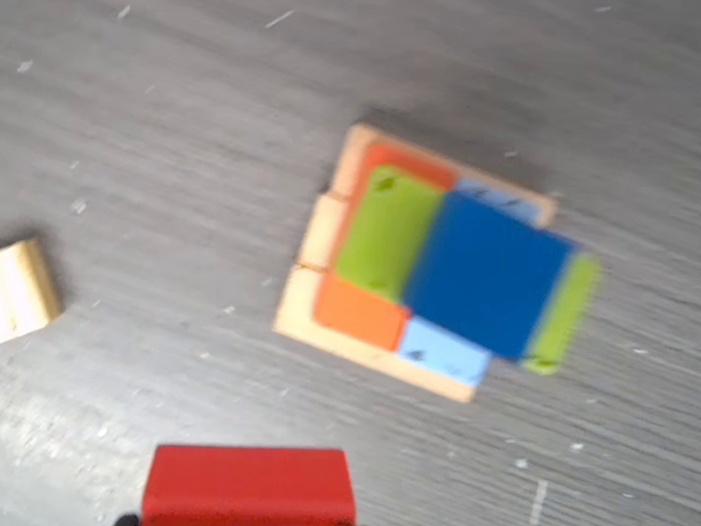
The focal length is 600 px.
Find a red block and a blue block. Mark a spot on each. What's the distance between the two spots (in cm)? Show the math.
Red block: pixel (244, 512), depth ~ 8.2 cm
Blue block: pixel (487, 267), depth ~ 13.9 cm
Gap across the image ~ 6.0 cm
Depth gap = 13.9 - 8.2 = 5.7 cm
Total distance = sqrt(gap across the image**2 + depth gap**2) = sqrt(6.0**2 + 5.7**2) = 8.3 cm
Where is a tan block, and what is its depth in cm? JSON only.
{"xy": [8, 297], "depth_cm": 21.9}
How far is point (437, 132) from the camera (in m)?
0.22
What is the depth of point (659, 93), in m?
0.21
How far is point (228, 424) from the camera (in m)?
0.23
